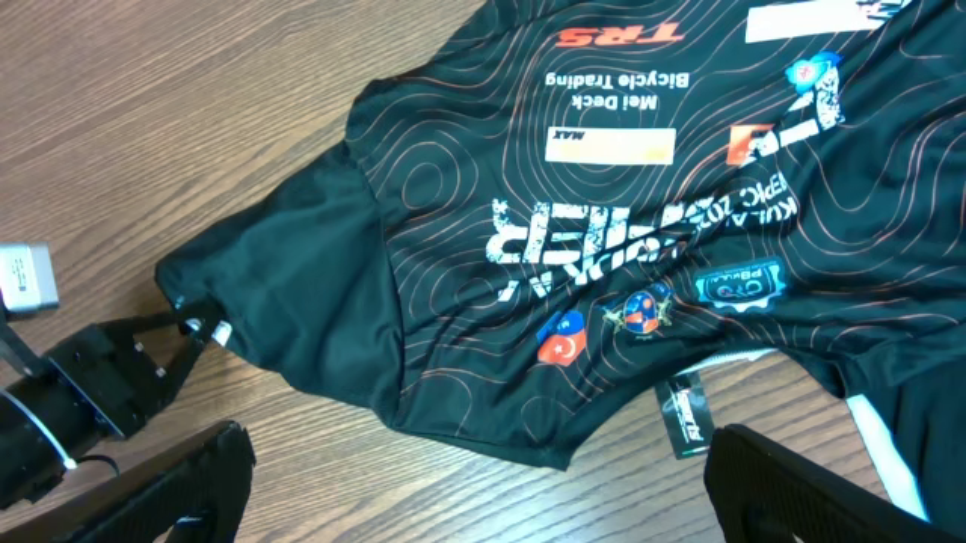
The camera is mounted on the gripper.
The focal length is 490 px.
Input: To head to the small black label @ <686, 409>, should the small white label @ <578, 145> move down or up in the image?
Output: Down.
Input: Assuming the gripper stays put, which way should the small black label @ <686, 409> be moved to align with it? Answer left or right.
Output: Left.
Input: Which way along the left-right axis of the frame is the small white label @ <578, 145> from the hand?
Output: Right.
